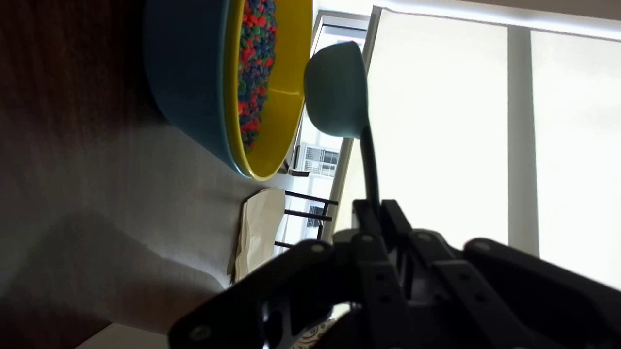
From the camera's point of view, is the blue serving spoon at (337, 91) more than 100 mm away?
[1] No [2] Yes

[2] Yes

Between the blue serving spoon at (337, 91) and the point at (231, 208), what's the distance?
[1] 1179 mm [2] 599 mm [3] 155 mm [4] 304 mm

[4] 304 mm

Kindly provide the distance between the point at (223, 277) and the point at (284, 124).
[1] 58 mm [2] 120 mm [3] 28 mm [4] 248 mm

[4] 248 mm

